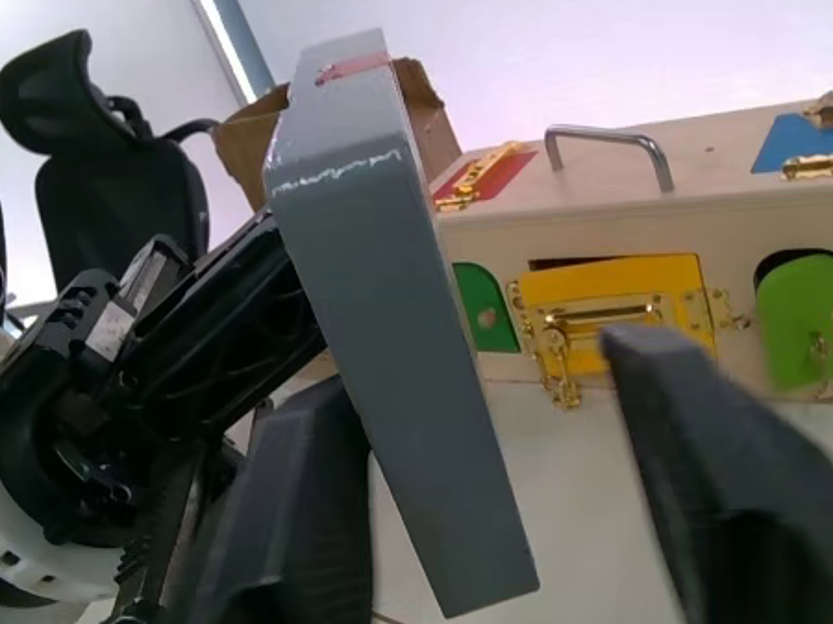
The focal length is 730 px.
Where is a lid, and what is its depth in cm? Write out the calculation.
Location: (397, 424)
Edges: (330, 346), (460, 309)
Apparent span = √((460 − 330)² + (346 − 309)²) = 135 px
Real span ≈ 1.6 cm
Depth = focal length × real span ÷ apparent span = 730 × 1.6 ÷ 135 = 8.7 cm
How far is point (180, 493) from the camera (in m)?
0.146
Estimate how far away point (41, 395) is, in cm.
14.2
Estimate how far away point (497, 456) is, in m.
0.097
